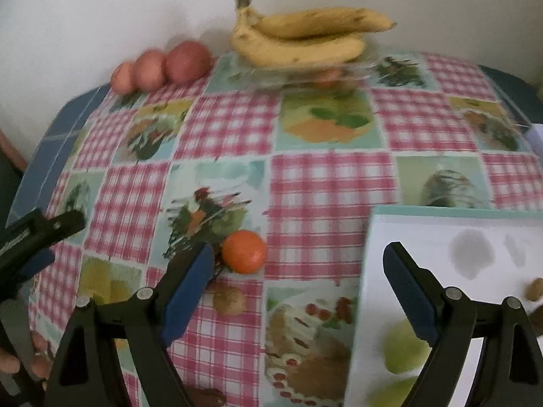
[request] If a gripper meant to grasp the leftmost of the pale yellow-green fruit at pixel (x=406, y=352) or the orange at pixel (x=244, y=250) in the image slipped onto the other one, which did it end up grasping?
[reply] The pale yellow-green fruit.
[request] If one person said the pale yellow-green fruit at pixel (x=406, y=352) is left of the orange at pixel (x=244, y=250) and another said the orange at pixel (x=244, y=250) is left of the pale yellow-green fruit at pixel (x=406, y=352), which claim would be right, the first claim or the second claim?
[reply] The second claim.
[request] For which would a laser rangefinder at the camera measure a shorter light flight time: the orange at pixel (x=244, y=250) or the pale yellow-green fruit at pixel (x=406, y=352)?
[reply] The pale yellow-green fruit.
